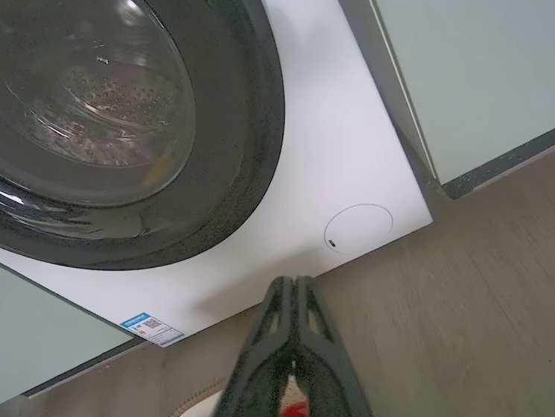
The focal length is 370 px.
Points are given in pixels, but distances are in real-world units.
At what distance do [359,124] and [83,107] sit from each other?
1.121 ft

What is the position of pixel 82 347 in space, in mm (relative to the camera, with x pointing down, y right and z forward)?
(293, -413, 772)

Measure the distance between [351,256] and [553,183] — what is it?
332 mm

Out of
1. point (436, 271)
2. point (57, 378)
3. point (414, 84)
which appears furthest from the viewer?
point (57, 378)

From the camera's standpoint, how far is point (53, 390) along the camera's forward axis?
38.38 inches

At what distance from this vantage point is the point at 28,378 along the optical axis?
2.767ft

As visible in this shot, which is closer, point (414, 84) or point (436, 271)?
point (414, 84)

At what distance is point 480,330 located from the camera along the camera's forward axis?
0.475m

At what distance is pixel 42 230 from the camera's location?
0.520m

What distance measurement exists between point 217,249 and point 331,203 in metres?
0.196

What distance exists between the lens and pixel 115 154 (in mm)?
496

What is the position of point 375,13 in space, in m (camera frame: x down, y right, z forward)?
(-0.214, 0.106, 0.407)

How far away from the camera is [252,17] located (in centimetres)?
35.2

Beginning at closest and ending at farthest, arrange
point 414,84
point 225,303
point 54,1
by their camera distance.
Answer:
1. point 54,1
2. point 414,84
3. point 225,303

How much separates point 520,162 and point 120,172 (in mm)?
591

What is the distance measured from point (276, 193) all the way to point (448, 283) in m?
0.291

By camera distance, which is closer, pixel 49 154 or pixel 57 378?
pixel 49 154

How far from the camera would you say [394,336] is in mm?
537

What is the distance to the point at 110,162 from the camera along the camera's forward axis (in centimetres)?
50.1

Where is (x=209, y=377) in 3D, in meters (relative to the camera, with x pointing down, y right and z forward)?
(0.321, -0.130, 0.691)

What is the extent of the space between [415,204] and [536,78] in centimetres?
22.6

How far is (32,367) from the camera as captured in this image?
81.1cm
